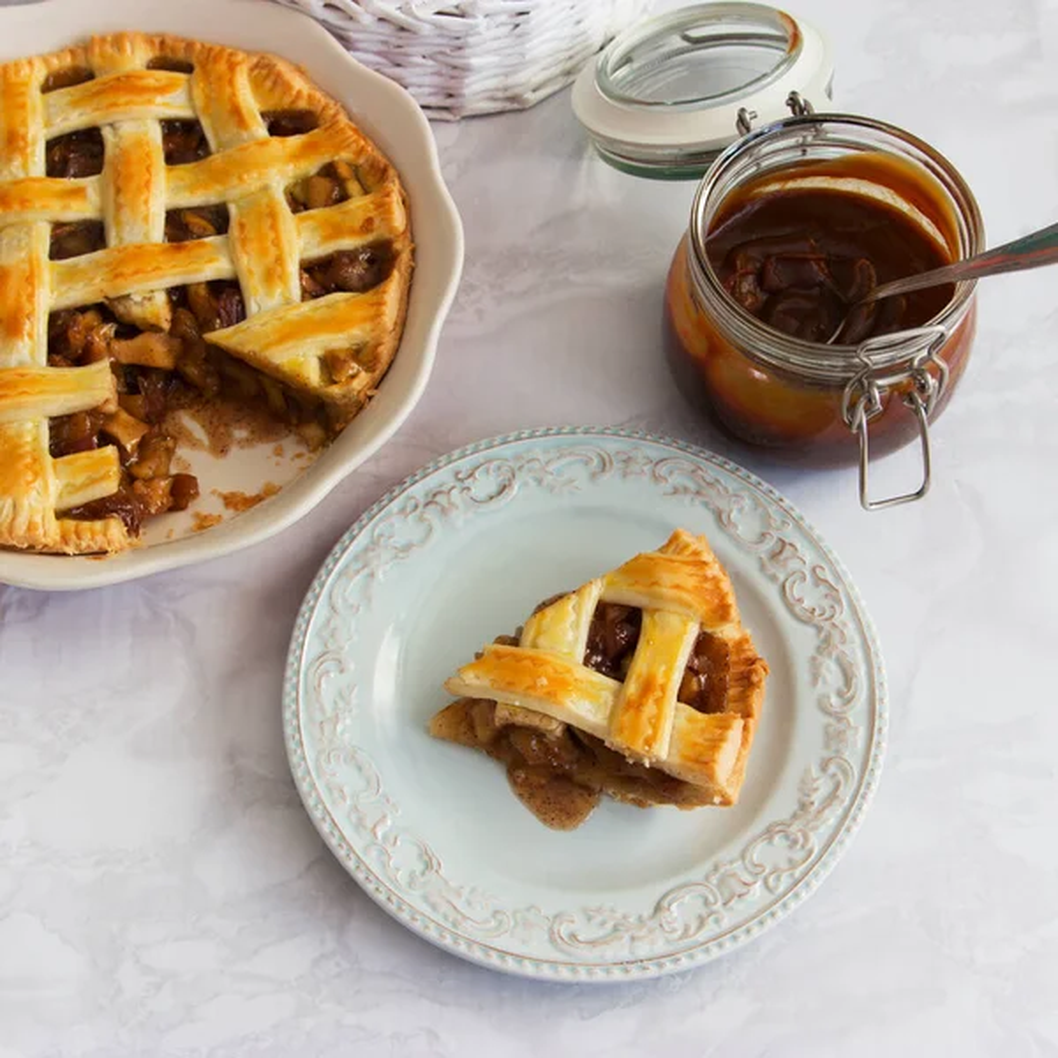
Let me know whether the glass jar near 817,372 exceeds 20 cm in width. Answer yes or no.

No

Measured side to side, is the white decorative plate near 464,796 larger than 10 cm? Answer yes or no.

Yes

